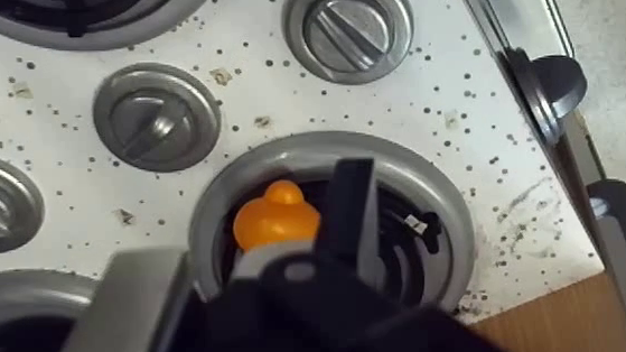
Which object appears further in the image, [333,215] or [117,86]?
[117,86]

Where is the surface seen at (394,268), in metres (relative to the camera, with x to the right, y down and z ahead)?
(0.039, 0.043, 0.390)

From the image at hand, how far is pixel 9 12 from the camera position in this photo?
34.7cm

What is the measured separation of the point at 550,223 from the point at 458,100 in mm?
82

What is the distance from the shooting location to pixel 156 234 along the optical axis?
41.4cm

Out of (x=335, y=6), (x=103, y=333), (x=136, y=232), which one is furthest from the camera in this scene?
(x=136, y=232)

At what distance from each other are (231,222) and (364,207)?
0.841ft

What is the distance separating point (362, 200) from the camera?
140 mm

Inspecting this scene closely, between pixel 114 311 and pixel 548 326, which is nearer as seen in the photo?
pixel 114 311

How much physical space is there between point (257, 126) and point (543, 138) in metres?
0.135

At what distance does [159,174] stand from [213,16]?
0.083m

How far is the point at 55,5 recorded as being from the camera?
0.344 meters

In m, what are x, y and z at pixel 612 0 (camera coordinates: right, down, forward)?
(0.392, -0.230, 1.022)

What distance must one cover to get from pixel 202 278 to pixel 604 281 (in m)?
0.195

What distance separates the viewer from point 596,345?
37.0 centimetres

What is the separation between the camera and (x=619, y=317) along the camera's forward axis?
37.6 cm

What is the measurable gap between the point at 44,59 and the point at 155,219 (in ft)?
0.292

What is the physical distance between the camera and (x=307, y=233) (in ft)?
1.173

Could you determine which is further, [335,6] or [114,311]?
[335,6]

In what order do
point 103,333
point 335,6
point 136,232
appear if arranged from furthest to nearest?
point 136,232
point 335,6
point 103,333

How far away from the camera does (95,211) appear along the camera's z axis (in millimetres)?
409

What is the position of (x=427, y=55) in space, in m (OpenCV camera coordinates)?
(0.049, -0.051, 0.348)

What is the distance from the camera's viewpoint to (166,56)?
362mm
